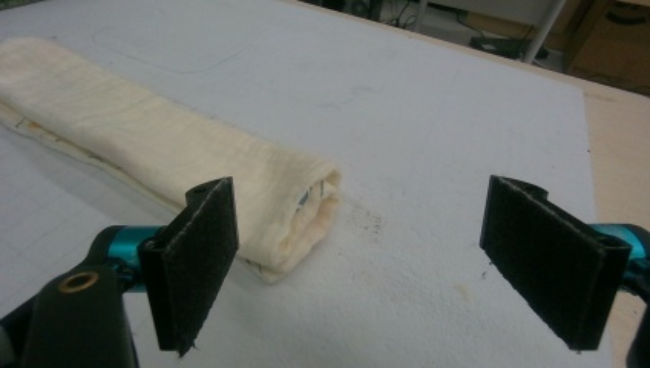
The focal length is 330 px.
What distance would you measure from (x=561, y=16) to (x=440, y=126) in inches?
92.37

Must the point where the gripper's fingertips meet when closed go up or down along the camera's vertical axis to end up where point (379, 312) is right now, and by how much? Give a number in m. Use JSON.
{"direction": "down", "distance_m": 0.056}

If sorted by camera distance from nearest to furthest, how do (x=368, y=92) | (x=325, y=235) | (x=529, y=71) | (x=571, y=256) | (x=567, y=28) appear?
(x=571, y=256) → (x=325, y=235) → (x=368, y=92) → (x=529, y=71) → (x=567, y=28)

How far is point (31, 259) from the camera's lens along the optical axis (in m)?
0.163

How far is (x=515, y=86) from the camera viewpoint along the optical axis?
0.339 metres

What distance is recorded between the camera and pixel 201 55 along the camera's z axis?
12.84 inches

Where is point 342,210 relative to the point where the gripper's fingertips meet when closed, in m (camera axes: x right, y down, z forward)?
(0.002, 0.010, 0.091)

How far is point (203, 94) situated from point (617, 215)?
31.8 centimetres

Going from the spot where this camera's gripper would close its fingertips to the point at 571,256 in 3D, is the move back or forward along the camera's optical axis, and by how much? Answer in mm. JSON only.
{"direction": "back", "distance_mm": 44}

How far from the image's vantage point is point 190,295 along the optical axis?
0.073 meters

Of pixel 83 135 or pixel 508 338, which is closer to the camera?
pixel 508 338

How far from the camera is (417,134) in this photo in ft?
0.872

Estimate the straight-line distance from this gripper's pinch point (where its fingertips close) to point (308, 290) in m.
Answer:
0.073

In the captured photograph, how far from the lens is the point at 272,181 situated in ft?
0.649

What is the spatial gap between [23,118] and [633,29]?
2.385 m

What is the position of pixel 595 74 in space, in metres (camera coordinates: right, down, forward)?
(1.515, -0.610, 1.849)

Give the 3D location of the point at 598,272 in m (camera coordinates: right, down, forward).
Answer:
(0.052, 0.017, 0.063)

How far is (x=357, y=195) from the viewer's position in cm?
21.3

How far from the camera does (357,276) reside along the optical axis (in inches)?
6.80

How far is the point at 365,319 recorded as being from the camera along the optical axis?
15.7cm

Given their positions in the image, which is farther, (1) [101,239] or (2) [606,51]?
(2) [606,51]

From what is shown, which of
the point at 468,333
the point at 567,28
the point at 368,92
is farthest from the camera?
the point at 567,28

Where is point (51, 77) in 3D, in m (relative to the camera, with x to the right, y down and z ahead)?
(-0.207, -0.080, 0.251)

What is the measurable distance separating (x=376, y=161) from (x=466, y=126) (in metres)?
0.098

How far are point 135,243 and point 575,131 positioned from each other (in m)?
0.346

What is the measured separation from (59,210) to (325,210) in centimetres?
14.9

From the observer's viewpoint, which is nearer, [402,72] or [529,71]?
[402,72]
